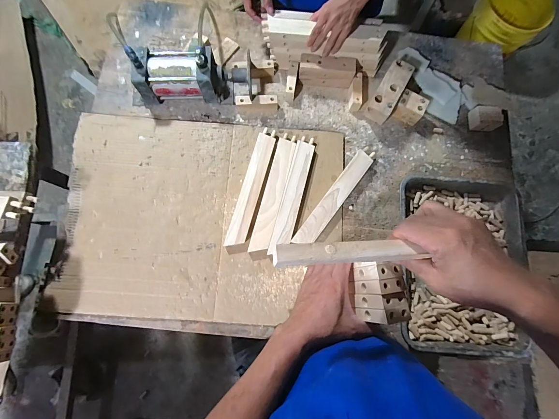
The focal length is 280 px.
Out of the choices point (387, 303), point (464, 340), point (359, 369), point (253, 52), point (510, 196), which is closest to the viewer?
point (359, 369)

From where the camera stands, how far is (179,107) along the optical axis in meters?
0.737

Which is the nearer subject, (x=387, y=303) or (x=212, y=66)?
(x=387, y=303)

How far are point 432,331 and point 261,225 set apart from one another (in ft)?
1.465

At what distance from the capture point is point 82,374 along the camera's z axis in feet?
3.854

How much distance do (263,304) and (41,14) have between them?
1.995m

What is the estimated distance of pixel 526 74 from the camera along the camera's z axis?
1685mm

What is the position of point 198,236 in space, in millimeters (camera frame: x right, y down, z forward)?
(-190, 64, 665)

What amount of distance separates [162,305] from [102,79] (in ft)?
1.970

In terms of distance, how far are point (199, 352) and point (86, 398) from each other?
476mm

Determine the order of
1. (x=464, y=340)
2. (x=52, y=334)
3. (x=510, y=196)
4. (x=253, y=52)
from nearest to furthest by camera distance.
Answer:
(x=464, y=340) → (x=510, y=196) → (x=253, y=52) → (x=52, y=334)

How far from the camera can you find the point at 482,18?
130.3 centimetres

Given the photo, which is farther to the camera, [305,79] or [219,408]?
[305,79]

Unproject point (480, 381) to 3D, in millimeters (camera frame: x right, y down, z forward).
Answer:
(903, 773, 1268)

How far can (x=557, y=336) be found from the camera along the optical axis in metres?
0.261

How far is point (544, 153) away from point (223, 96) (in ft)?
5.845

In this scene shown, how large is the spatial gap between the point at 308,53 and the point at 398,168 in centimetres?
36.8

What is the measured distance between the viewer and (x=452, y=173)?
2.405 feet

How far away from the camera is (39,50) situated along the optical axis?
1.485 m

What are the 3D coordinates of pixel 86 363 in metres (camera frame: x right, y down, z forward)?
(-0.808, 0.646, 1.183)

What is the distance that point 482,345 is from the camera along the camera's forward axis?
616 millimetres

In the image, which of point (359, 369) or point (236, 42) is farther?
point (236, 42)

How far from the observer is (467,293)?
11.29 inches
